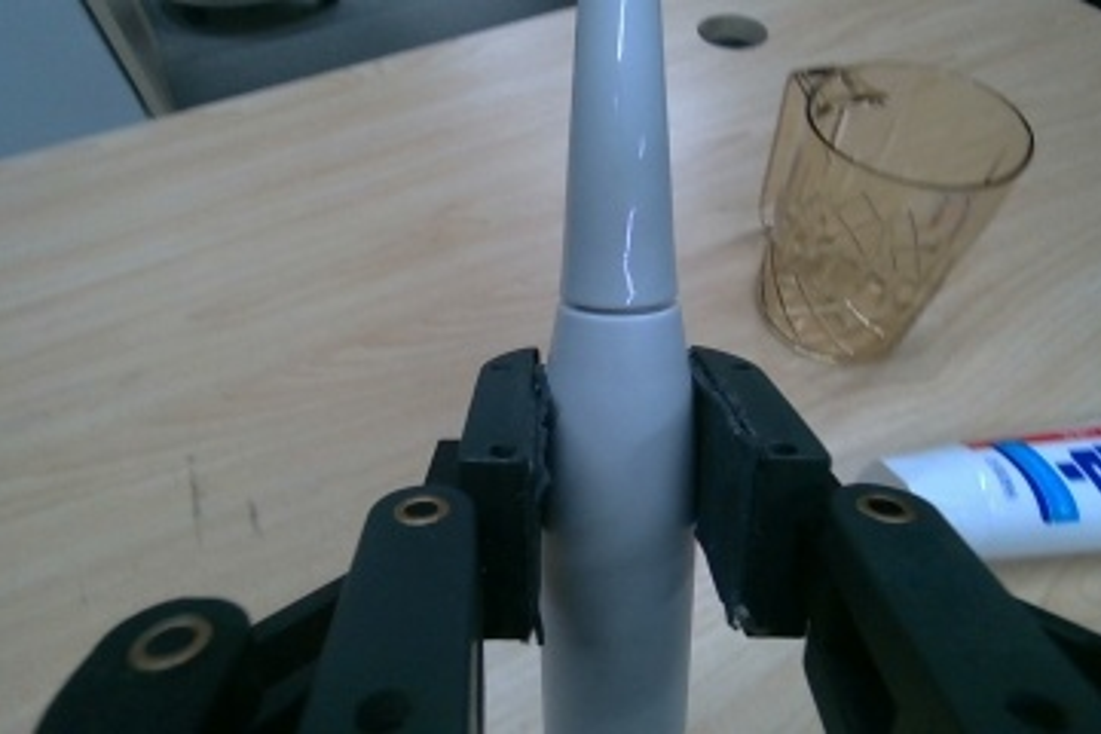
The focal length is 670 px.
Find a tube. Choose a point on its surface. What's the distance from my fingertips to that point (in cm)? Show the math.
Where the fingertips would meet: pixel (604, 411), depth ≈ 11.4 cm
Tube: pixel (1075, 490), depth ≈ 22.1 cm
Forward = object depth - fingertip depth = 22.1 - 11.4 = 10.7 cm
Right of the fingertips ≈ 16.7 cm
Down from the fingertips ≈ 3.4 cm
Straight-line distance = √(forward² + right² + down²) = √(10.7² + 16.7² + 3.4²) = 20.1 cm
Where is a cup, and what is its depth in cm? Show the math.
Position in the image: (900, 142)
Edges: (853, 360), (922, 65)
Span in the image = √((922 - 853)² + (360 - 65)²) = 303 px
Real span ≈ 12.0 cm
Depth = focal length × real span / span in the image = 670 × 12.0 / 303 = 26.5 cm
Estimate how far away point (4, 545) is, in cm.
25.2
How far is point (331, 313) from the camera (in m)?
0.318
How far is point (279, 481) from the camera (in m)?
0.266
